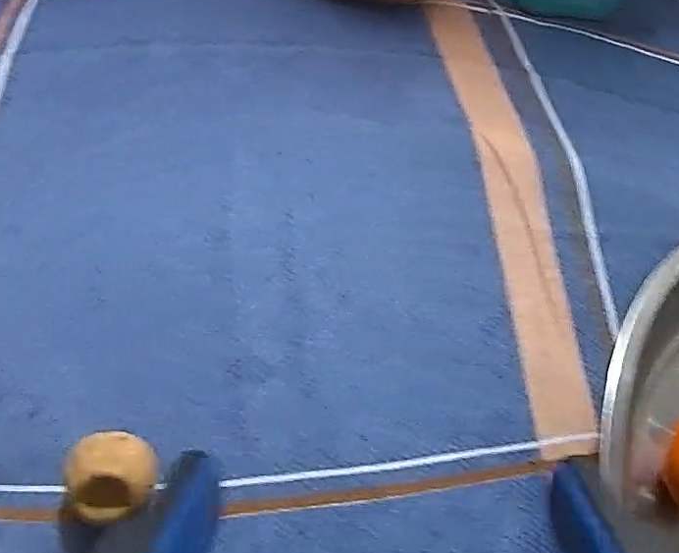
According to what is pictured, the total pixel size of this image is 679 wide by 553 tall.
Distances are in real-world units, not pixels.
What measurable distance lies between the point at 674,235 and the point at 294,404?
0.181 meters

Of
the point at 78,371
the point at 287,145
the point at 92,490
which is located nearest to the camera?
the point at 92,490

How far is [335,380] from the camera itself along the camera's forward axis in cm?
17.8

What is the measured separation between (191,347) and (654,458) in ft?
0.528

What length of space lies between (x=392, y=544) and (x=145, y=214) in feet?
0.423

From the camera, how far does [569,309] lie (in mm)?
205

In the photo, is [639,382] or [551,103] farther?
[551,103]

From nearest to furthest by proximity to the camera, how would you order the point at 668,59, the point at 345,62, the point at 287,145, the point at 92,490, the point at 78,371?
the point at 92,490 < the point at 78,371 < the point at 287,145 < the point at 345,62 < the point at 668,59

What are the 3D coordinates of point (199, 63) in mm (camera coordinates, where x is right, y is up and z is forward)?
(-57, 86, 230)

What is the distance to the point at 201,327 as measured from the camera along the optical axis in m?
0.178

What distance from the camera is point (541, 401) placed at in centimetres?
18.7

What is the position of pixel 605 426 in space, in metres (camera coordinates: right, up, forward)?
(0.074, -0.042, 0.154)

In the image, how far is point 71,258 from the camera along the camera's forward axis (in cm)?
18.0

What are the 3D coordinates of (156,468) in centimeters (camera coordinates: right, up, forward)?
(-5.1, -5.2, 15.6)

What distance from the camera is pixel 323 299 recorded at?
7.45 inches

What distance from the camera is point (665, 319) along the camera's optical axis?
7.45 inches

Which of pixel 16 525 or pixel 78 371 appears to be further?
pixel 78 371

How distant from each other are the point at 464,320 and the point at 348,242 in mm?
46

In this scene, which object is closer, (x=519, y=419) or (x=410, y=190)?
(x=519, y=419)

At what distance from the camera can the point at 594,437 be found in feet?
0.606

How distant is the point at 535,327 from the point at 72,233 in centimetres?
15.9

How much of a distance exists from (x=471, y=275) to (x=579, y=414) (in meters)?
0.061

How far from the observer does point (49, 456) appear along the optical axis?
5.95 inches
